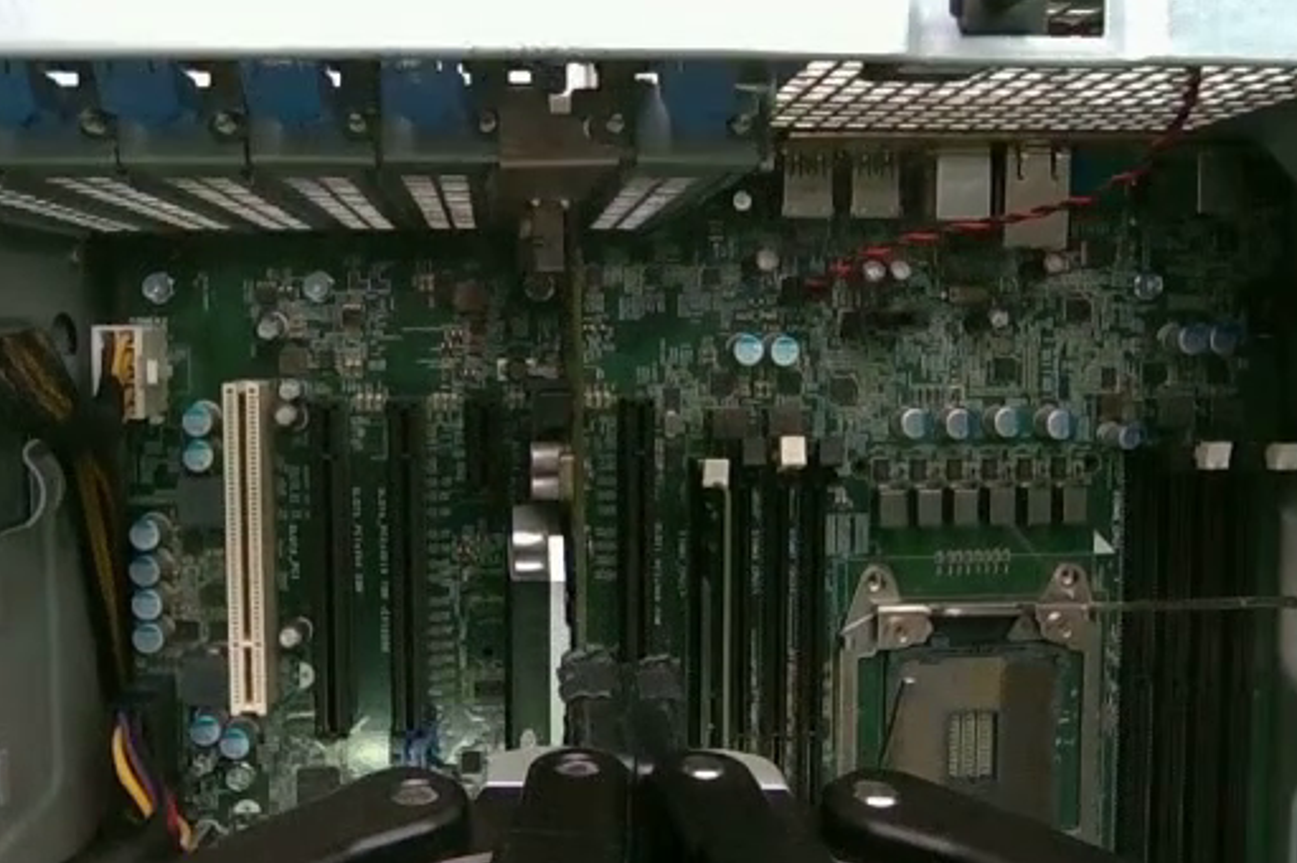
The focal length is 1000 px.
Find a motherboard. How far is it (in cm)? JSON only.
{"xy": [762, 465], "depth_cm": 25.7}
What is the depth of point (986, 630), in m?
0.279
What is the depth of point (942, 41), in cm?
12.2
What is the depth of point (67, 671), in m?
0.245
